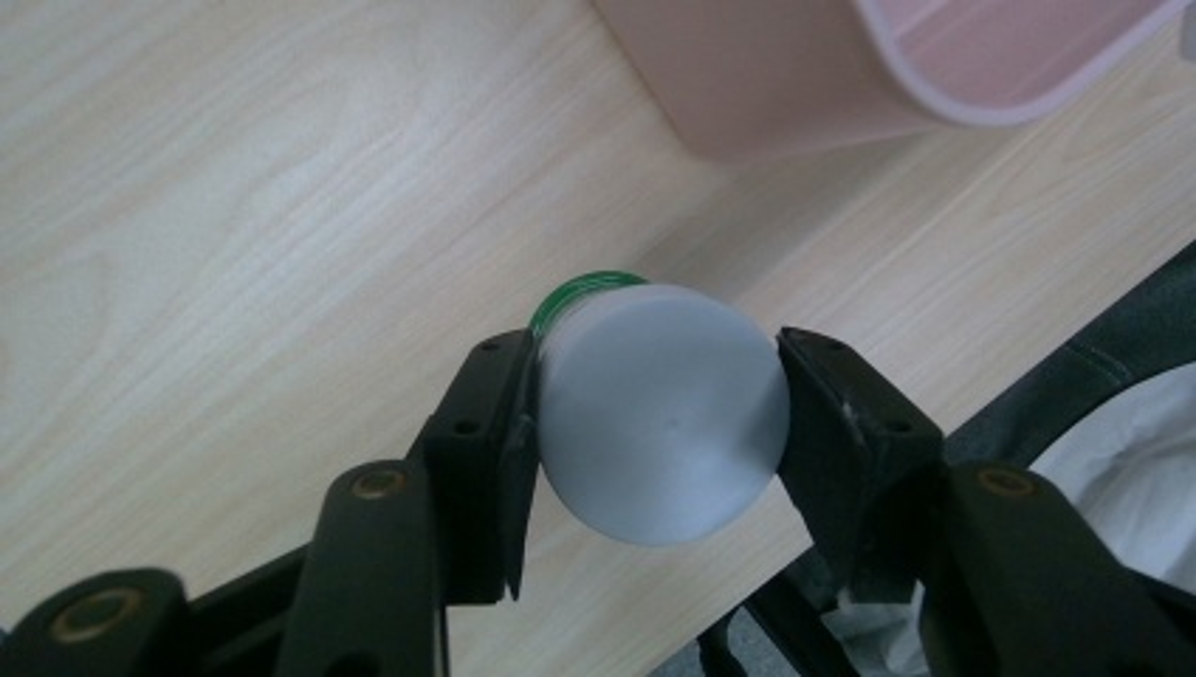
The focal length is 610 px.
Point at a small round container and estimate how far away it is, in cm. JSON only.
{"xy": [658, 413], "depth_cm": 9.3}
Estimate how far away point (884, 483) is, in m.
0.07
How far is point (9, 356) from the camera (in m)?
0.20
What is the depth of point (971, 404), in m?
0.27
